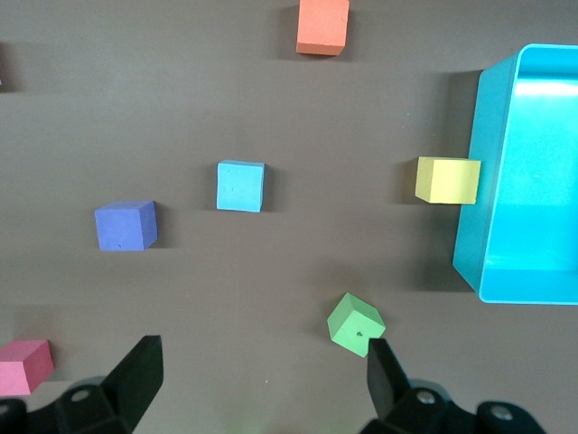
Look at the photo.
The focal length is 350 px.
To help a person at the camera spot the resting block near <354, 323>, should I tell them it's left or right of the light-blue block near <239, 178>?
Right.

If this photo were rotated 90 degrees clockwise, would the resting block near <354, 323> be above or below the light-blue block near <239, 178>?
Below.

